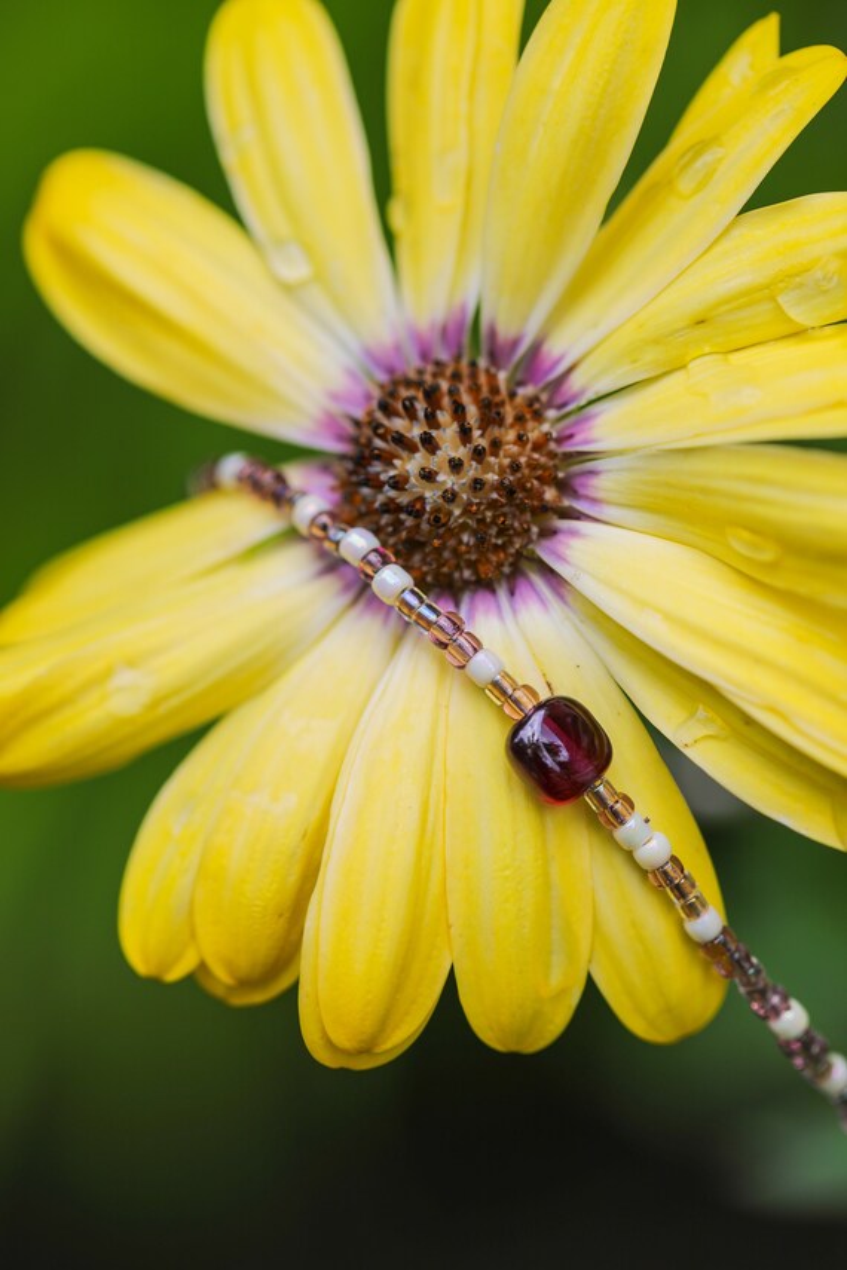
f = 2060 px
### How far is the dark red glass bead near column 560, row 749 from me, looking through this camera? Use a full sentence.
From the lens, the dark red glass bead near column 560, row 749 is about 11.0 cm away.

### The yellow petal near column 623, row 891 length? Use a full sentence.
Measured along its longest side, the yellow petal near column 623, row 891 is about 2.7 cm.

### Let me check the distance from the dark red glass bead near column 560, row 749 to the yellow petal near column 623, row 891. Use a full sentence.
The segment joining the dark red glass bead near column 560, row 749 and the yellow petal near column 623, row 891 has a length of 1.0 cm.

